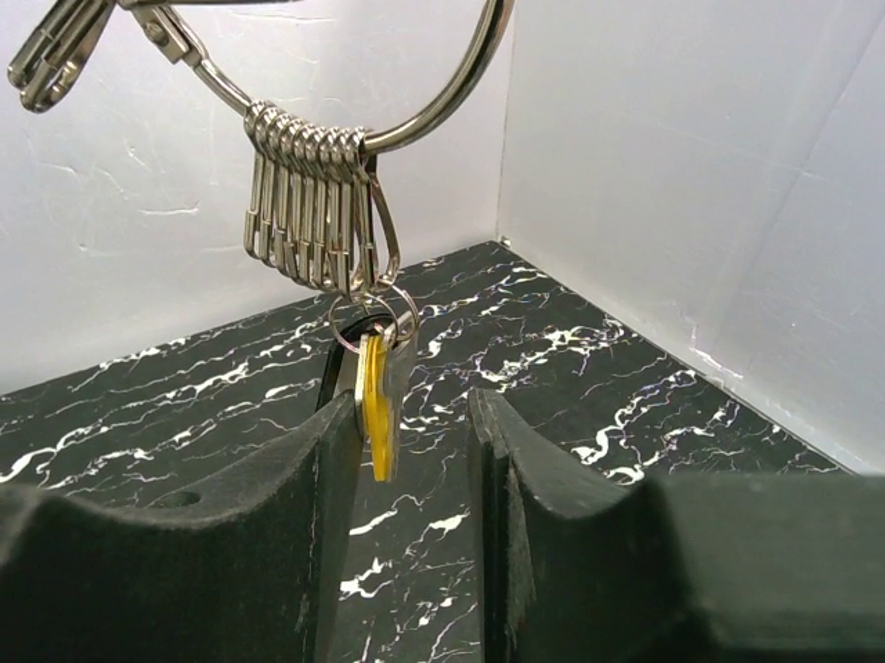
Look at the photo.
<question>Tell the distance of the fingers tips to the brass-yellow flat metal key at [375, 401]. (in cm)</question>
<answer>1.5</answer>
